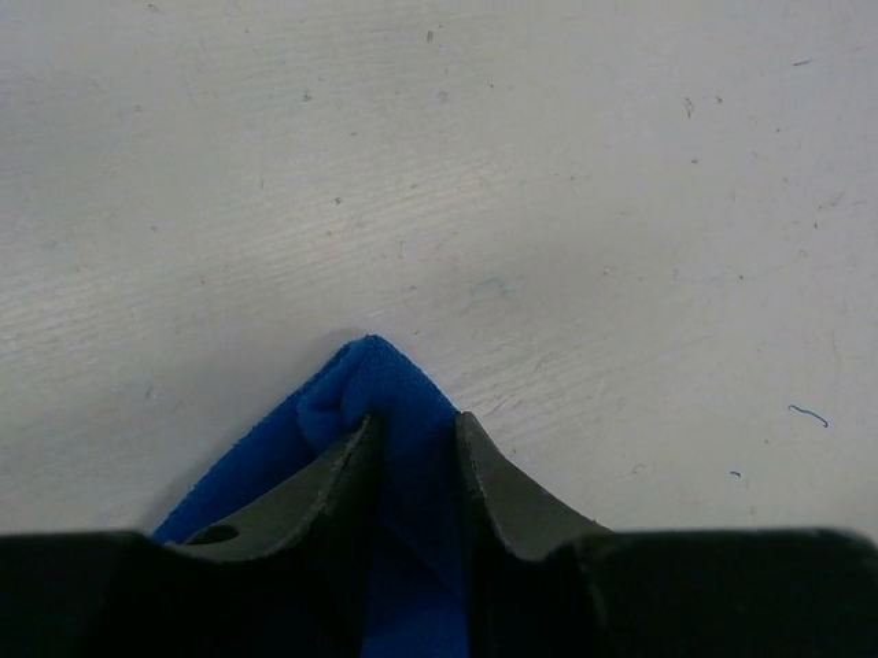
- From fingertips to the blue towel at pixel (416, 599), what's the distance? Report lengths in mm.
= 52
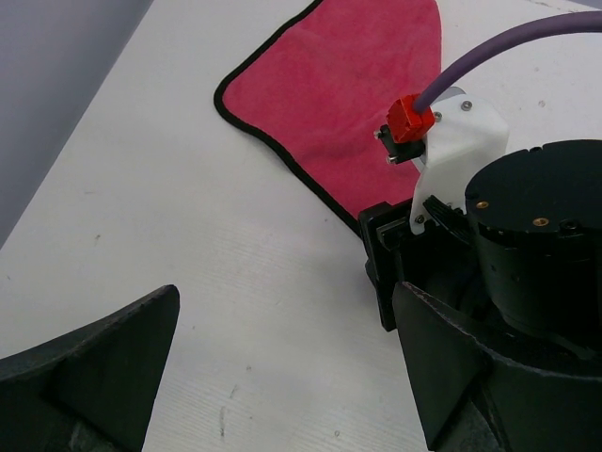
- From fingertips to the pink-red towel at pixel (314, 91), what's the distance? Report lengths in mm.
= 306
